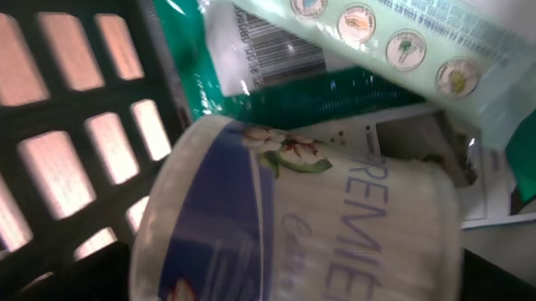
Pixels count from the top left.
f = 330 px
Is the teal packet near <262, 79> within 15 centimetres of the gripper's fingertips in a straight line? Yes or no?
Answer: Yes
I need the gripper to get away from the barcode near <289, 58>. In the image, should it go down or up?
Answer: down
